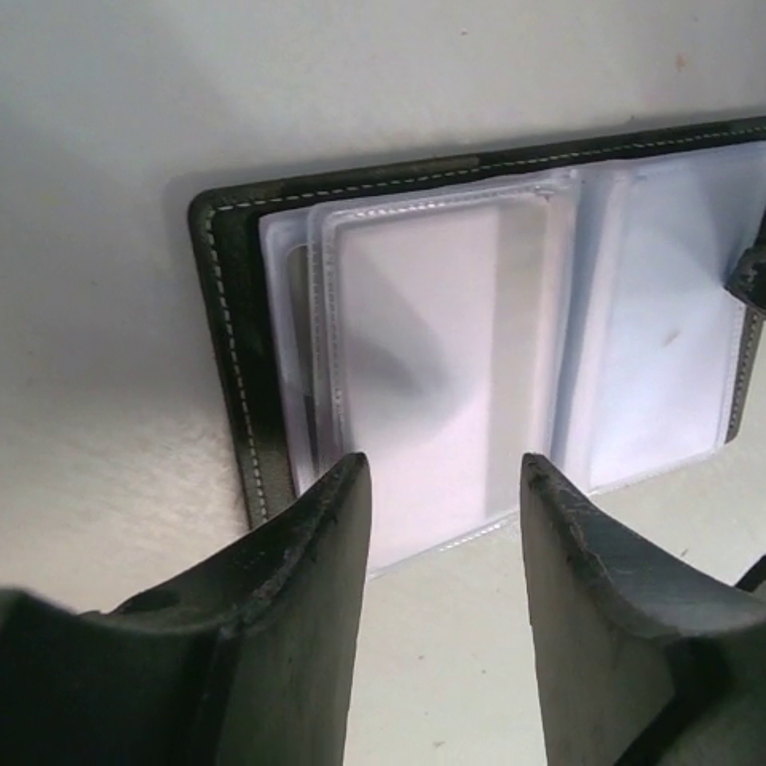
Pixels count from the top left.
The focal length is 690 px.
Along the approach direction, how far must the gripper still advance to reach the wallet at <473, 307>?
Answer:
I'd say 3.1 centimetres.
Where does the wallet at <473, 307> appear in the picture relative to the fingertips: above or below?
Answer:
In the picture, the wallet at <473, 307> is above the fingertips.
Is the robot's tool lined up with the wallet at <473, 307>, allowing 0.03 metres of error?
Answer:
Yes.
